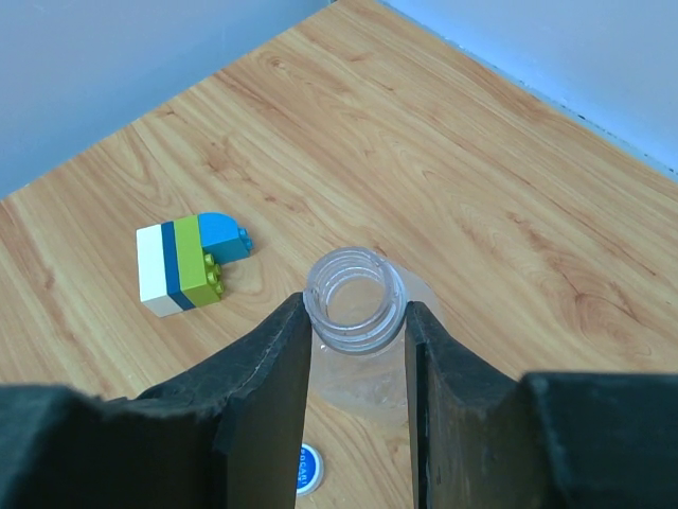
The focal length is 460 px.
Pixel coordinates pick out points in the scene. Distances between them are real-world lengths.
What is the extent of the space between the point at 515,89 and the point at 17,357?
0.493 m

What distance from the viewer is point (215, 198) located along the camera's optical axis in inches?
16.30

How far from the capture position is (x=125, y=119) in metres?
0.484

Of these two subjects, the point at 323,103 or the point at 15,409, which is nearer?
the point at 15,409

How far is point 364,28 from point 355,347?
472 millimetres

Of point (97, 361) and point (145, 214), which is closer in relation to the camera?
point (97, 361)

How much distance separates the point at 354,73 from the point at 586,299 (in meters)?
0.319

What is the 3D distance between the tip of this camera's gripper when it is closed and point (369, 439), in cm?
18.7

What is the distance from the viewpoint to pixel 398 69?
0.476 metres

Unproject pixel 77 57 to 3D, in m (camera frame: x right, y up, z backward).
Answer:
(-0.237, 0.179, -0.431)

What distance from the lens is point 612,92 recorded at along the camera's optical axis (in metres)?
0.397

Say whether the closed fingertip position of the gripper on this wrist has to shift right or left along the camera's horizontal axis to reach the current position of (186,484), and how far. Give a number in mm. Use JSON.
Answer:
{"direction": "left", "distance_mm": 26}

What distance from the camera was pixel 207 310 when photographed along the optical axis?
14.24 inches

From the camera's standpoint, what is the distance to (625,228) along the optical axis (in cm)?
35.9

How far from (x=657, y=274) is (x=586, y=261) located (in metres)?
0.055

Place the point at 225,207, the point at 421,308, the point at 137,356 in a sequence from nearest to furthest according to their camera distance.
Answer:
the point at 421,308
the point at 137,356
the point at 225,207

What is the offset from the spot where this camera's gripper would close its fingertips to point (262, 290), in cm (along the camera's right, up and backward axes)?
(-6.6, -1.1, -21.6)

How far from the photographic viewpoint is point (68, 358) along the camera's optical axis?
35.3cm

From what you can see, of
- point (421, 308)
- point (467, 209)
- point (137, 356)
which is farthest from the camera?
point (467, 209)

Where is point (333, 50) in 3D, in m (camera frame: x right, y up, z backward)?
(-0.005, 0.224, -0.500)

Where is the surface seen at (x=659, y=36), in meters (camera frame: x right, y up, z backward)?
(0.254, 0.173, -0.336)

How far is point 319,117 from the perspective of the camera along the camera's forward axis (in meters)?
0.452

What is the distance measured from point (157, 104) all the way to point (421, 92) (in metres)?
0.278

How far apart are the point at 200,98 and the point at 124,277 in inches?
8.13

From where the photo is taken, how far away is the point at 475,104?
442 millimetres

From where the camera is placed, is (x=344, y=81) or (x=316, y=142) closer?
(x=316, y=142)

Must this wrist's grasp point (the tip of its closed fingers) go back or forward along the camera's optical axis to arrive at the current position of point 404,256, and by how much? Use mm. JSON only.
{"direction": "forward", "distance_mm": 218}
